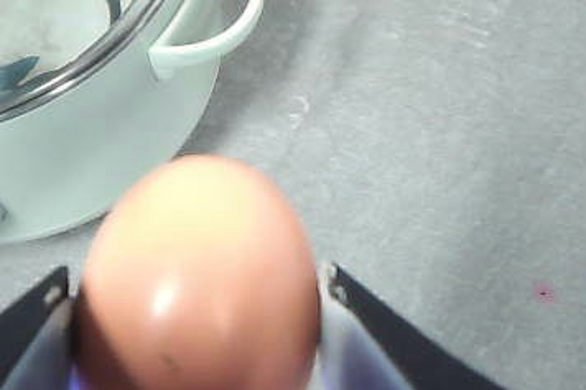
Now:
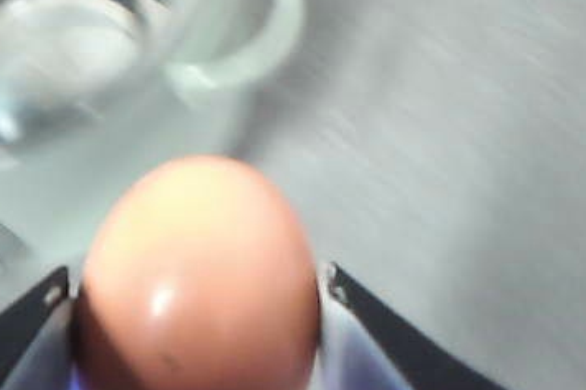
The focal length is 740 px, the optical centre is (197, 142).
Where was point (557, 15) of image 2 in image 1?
[496, 7]
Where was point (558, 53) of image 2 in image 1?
[497, 41]
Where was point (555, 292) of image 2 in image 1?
[494, 255]
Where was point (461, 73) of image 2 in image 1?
[410, 59]
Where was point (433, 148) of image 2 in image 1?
[385, 128]
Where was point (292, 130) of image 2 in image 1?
[254, 112]
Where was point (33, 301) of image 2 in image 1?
on the gripper
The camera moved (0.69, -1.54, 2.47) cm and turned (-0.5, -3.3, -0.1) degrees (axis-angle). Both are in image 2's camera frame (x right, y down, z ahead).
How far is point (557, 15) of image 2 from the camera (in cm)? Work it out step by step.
In image 1: (496, 7)
Lens distortion: small
Without the rotation = (496, 7) rotated by (0.5, 3.3, 0.1) degrees = (548, -3)
Parallax in y = -3 − 15 = -18 px
Pixels from centre = -3 − 142 = -145 px
Depth = (focal length × move down − pixels from centre × move ahead) ÷ parallax = (740 × (-1.54) − (-145) × 2.47) ÷ (-18) = (-1139.6 − (-358.15)) ÷ (-18) = -781.45 ÷ (-18) = 43.4 cm
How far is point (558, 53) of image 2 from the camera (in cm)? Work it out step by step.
In image 1: (497, 41)
Lens distortion: small
Without the rotation = (497, 41) rotated by (0.5, 3.3, 0.1) degrees = (548, 32)
Parallax in y = 32 − 53 = -21 px
Pixels from centre = 32 − 142 = -110 px
Depth = (focal length × move down − pixels from centre × move ahead) ÷ parallax = (740 × (-1.54) − (-110) × 2.47) ÷ (-21) = (-1139.6 − (-271.7)) ÷ (-21) = -867.9 ÷ (-21) = 41.3 cm
